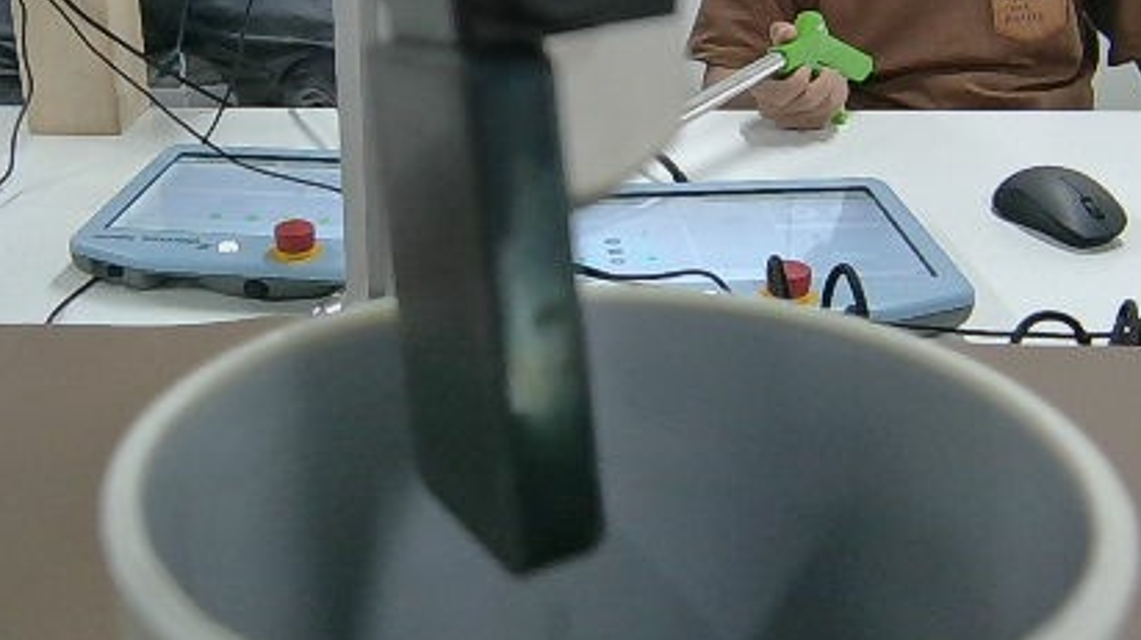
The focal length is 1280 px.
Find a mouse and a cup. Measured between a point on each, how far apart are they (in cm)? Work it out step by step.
Mouse: at (1059, 203), depth ≈ 98.5 cm
Cup: at (843, 613), depth ≈ 13.9 cm
Gap across the image ≈ 41.4 cm
Depth gap = 98.5 - 13.9 = 84.6 cm
Distance = √(gap across the image² + depth gap²) = √(41.4² + 84.6²) = 94.2 cm
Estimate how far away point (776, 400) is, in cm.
14.0
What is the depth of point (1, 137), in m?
1.253
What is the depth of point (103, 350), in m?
0.621
